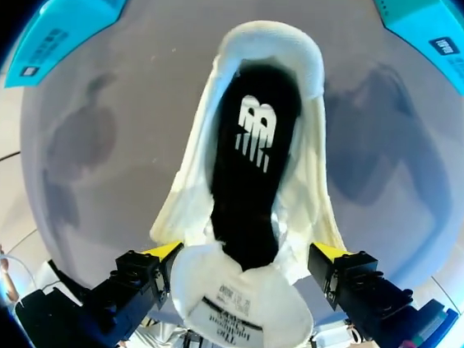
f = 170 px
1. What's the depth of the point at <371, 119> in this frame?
~0.153 m
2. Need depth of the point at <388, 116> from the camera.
~0.148 m
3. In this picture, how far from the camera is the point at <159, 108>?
~0.175 m
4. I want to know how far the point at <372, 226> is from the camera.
~0.188 m
